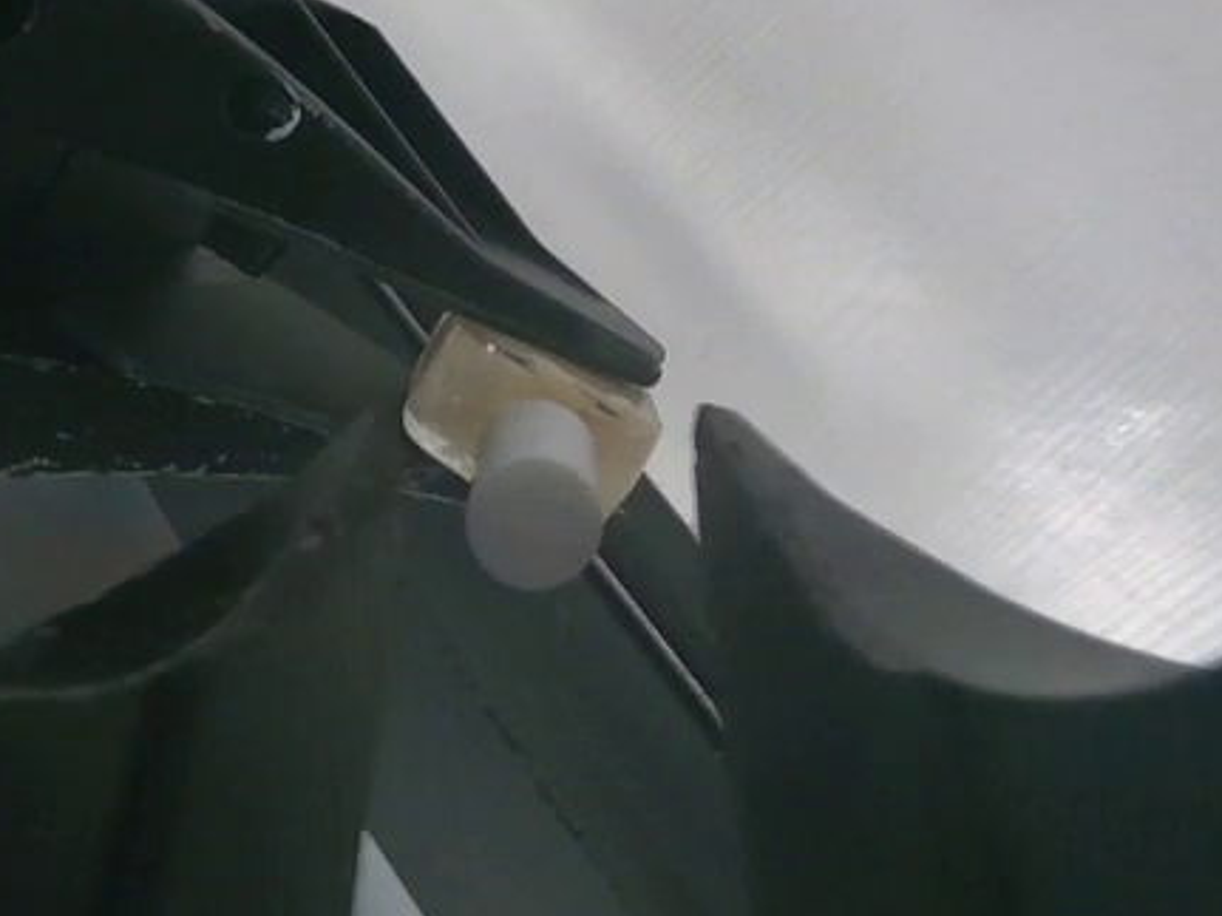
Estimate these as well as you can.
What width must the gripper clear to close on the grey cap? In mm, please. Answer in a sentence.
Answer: Measured across, the grey cap comes to 15 mm.
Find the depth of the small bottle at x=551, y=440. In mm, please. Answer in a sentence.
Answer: Measured from the camera, the small bottle at x=551, y=440 is 138 mm away.
